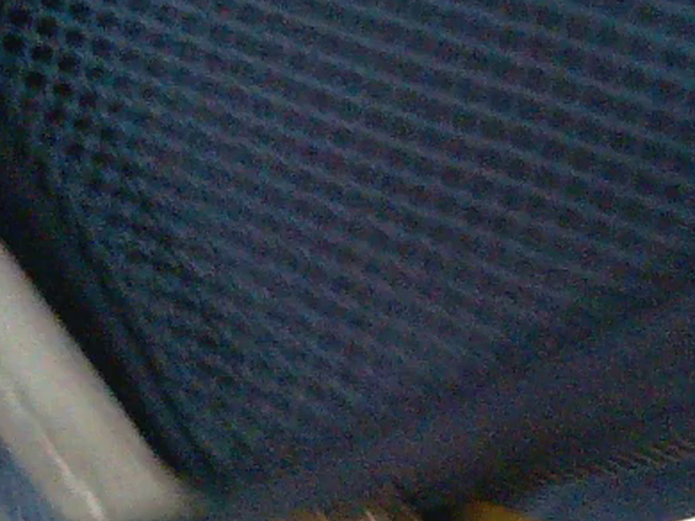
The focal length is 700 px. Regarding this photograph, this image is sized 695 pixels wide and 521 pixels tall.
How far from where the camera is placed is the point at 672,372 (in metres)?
0.079

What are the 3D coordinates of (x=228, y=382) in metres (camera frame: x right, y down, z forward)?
(-0.015, 0.016, 0.093)

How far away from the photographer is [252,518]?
91 mm

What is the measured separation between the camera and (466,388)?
85 mm

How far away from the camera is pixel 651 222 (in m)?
0.078

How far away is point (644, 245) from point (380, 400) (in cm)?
3.7

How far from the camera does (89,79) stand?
92 millimetres

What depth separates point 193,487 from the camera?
0.313 feet

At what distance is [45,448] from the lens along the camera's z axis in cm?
9.4

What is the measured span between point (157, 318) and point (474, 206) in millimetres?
44

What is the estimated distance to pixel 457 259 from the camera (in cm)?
8.4

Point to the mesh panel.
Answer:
[435,143]

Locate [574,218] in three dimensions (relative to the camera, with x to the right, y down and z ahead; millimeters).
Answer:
(26, -5, 80)
